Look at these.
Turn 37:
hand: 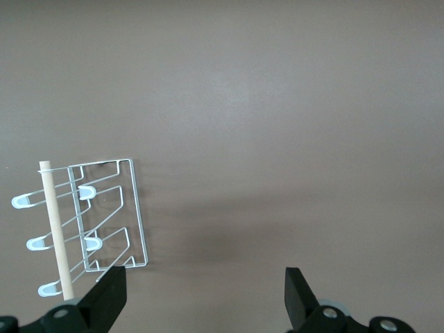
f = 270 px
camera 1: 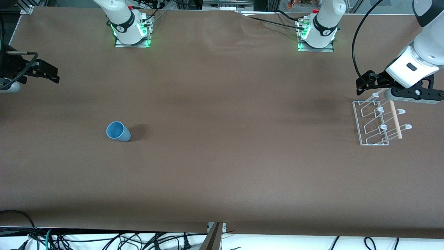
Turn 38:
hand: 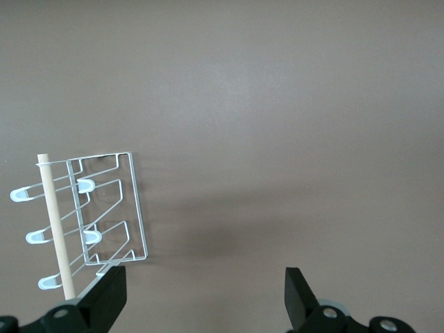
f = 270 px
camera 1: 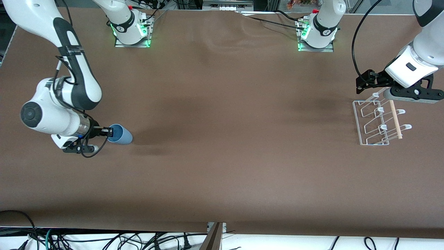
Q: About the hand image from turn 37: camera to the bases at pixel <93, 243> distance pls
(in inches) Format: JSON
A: {"result_in": 16.3}
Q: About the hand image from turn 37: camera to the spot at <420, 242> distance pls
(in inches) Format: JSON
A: {"result_in": 21.7}
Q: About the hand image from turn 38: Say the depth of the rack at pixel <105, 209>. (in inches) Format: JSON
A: {"result_in": 22.2}
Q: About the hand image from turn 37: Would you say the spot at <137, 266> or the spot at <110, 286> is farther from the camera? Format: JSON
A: {"result": "spot at <137, 266>"}
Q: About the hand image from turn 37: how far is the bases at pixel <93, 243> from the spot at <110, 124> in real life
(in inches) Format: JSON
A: {"result_in": 9.6}
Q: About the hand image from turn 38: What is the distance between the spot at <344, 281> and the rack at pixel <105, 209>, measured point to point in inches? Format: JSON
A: {"result_in": 20.8}
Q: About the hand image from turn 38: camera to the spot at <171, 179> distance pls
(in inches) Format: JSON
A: {"result_in": 21.7}
